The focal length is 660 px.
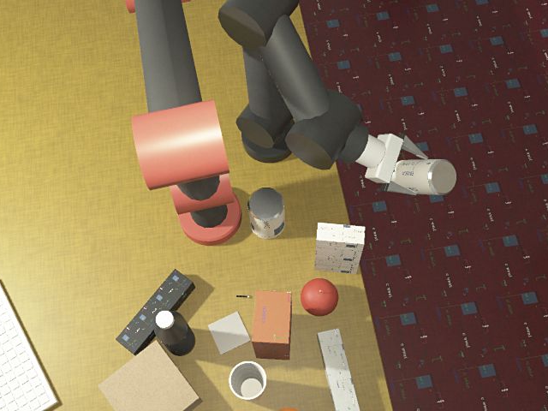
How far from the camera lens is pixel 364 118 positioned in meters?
2.266

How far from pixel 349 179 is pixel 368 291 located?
386 mm

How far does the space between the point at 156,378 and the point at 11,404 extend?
29.1cm

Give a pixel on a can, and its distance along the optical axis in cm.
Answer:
(425, 175), 119.2 cm

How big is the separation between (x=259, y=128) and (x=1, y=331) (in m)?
0.666

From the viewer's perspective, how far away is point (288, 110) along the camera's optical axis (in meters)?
1.379

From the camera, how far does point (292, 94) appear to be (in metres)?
1.106

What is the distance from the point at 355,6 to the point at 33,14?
4.071ft

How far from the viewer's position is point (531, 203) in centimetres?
212.0

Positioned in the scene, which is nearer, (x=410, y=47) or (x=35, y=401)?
(x=35, y=401)

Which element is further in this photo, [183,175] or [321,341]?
[321,341]

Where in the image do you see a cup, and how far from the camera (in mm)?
[247,381], 1282 mm

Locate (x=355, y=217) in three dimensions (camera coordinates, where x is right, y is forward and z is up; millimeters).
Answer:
(264, 2119, -37)

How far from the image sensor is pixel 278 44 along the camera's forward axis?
1079mm

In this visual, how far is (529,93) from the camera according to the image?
90.03 inches

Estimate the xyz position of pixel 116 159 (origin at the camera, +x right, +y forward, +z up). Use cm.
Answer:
(-36.0, 149.4, 10.4)

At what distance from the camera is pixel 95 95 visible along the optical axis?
156.6 cm

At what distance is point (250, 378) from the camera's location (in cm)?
128.4

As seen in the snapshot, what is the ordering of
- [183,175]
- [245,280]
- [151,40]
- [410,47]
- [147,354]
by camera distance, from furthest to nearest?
1. [410,47]
2. [245,280]
3. [147,354]
4. [151,40]
5. [183,175]
